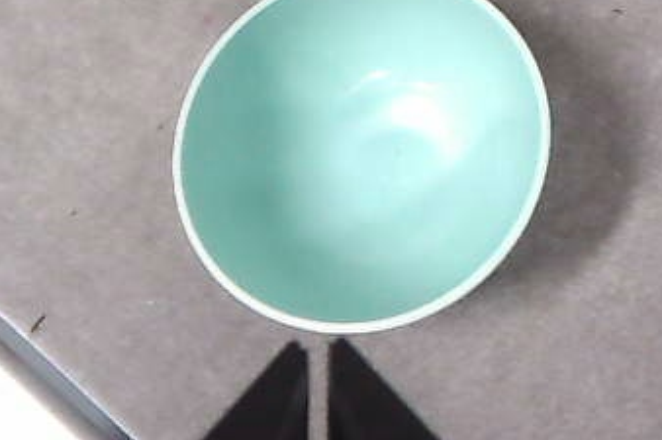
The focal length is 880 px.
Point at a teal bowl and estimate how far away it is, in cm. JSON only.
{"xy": [361, 145], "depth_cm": 32.9}
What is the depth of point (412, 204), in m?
0.317
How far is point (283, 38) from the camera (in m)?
0.314
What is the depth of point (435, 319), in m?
0.306
